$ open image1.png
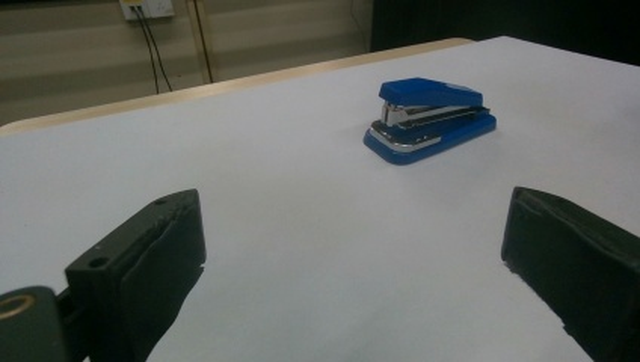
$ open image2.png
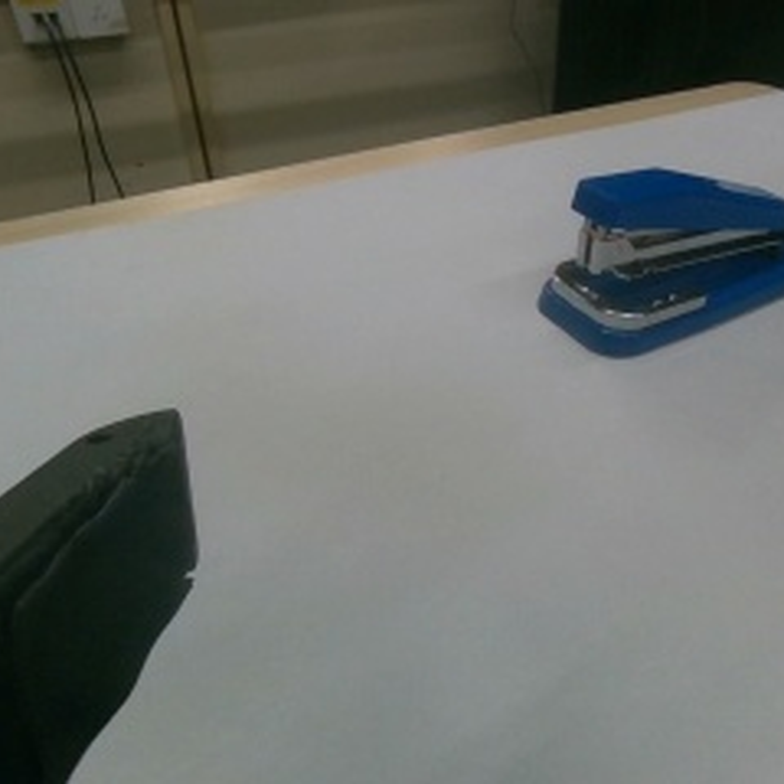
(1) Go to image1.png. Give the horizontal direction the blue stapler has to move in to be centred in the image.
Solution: left
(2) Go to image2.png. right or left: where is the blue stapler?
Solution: right
